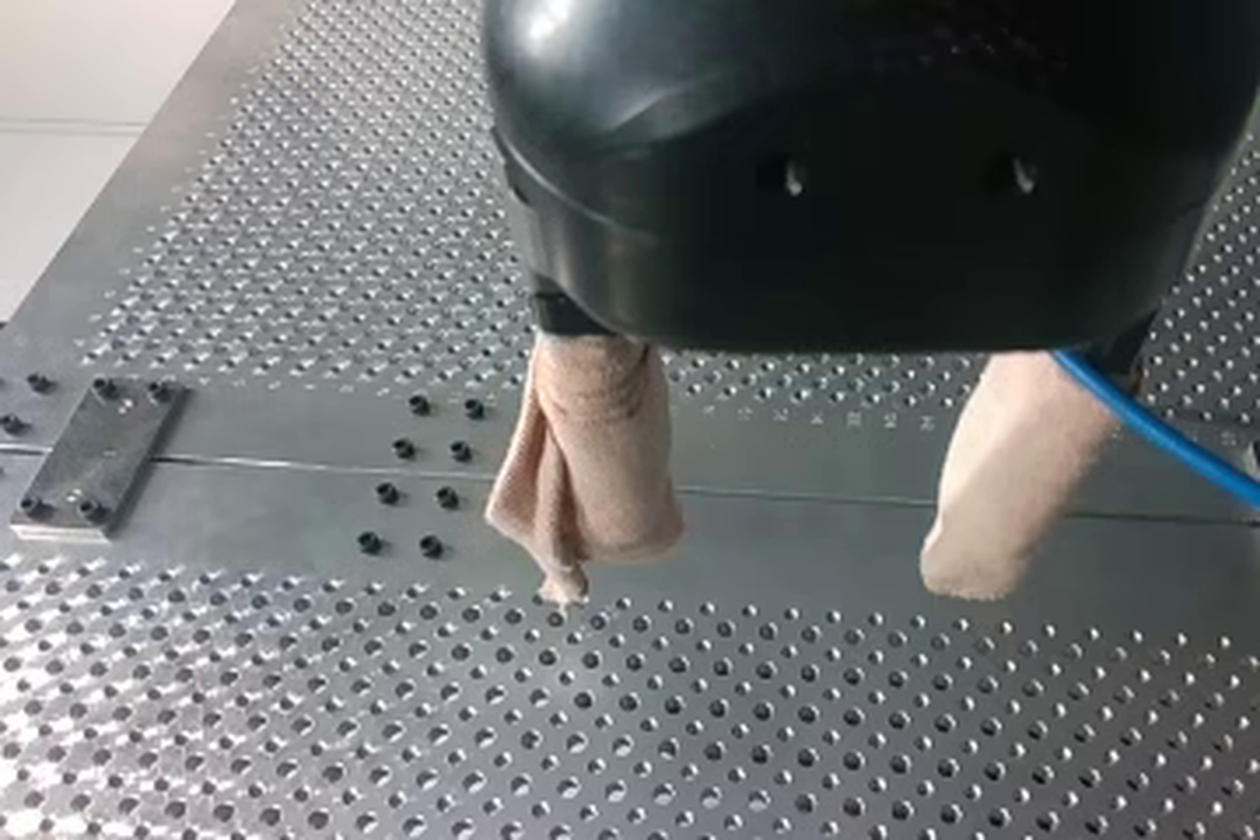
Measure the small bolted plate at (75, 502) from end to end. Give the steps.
Actual size ≈ 9.5 cm
Edges: (55, 536), (144, 385)
Size in the image = sqrt((144 - 55)^2 + (536 - 385)^2) = 175 px
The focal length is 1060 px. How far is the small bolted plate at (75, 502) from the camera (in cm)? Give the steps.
Depth = focal length * actual size / size in the image = 1060 * 9.5 / 175 = 57.5 cm
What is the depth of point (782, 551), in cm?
52.5
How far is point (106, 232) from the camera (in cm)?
66.8
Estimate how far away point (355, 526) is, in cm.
53.1
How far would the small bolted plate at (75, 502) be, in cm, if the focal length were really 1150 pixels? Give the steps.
Depth = focal length * actual size / size in the image = 1150 * 9.5 / 175 = 62.4 cm
